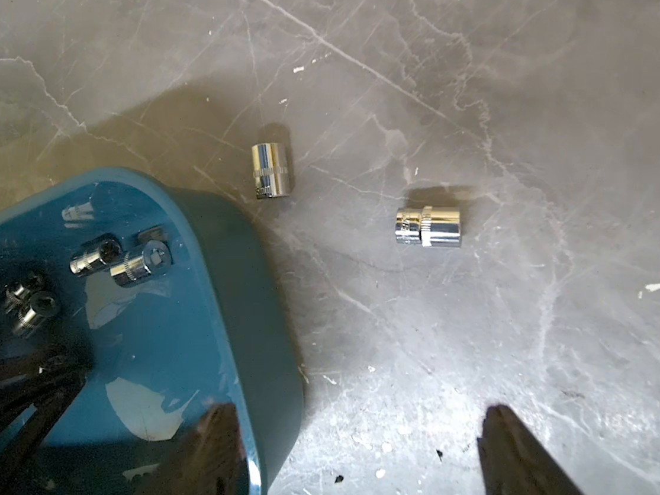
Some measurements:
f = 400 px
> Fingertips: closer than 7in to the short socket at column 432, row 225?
Yes
